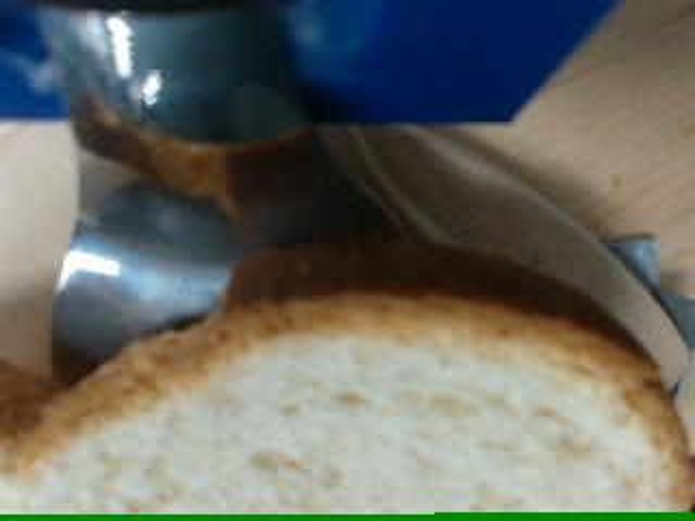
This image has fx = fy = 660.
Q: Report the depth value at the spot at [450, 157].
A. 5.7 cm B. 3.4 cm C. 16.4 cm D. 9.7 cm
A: D
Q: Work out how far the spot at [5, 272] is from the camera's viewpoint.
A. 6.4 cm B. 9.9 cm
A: B
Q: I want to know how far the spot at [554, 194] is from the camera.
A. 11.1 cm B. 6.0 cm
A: A
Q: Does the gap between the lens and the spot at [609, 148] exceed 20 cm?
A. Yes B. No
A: B
